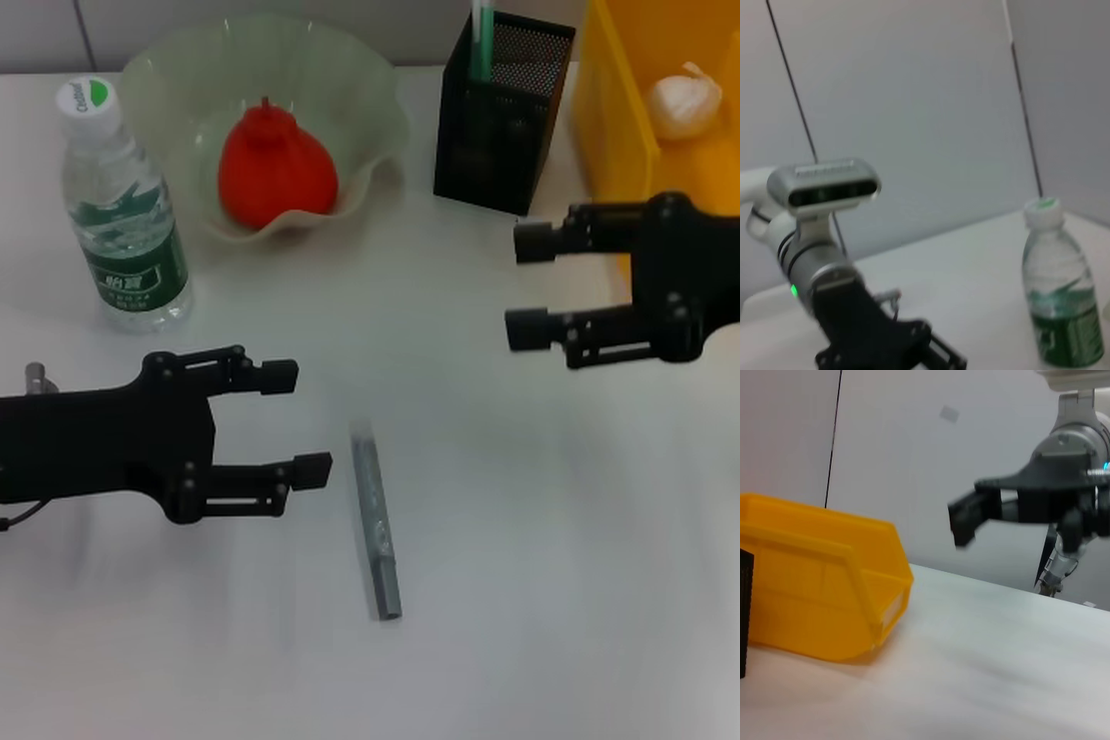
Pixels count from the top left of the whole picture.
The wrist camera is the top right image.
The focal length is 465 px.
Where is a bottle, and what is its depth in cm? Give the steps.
Position in the image: (1058, 304)
Endpoints: (1024, 290), (1092, 277)
Size in the image = sqrt((1092 - 1024)^2 + (290 - 277)^2) = 69 px
True size: about 5.8 cm
Depth = focal length * true size / size in the image = 465 * 5.8 / 69 = 39.1 cm
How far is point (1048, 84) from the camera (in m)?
0.797
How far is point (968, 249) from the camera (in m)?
0.773
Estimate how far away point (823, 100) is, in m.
0.823
